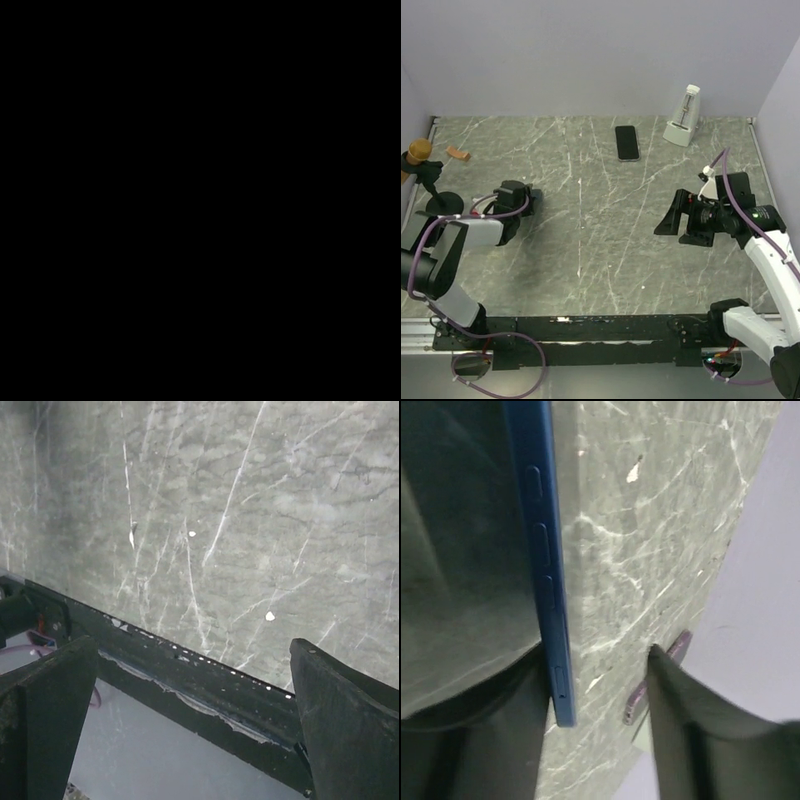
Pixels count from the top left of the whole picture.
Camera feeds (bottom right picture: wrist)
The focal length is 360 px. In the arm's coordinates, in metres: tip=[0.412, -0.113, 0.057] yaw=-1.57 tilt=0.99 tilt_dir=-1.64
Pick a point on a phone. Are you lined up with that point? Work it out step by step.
Phone: pixel (545, 567)
Where the gripper would land if lowered vertically: (524, 599)
Offset right in the image ≈ -0.018 m, after correcting for the viewing angle (in raw pixels, the point is right of the landing spot)
Offset up in the image ≈ 0.062 m
Image right, in the arm's axes = (cos(yaw), sin(yaw)) = (cos(-1.57), sin(-1.57)) = (0.001, -1.000)
Image up, in the arm's axes = (-sin(yaw), cos(yaw)) = (1.000, 0.001)
Move = offset right · image right + offset up · image up = -0.018 · (0.001, -1.000) + 0.062 · (1.000, 0.001) = (0.062, 0.018) m
Goal = tip + move = (0.412, -0.113) + (0.062, 0.018) = (0.474, -0.095) m
Distance to move = √(0.062² + 0.018²) = 0.065 m
Lined up (within 0.02 m)? 0.065 ≥ 0.02, so no
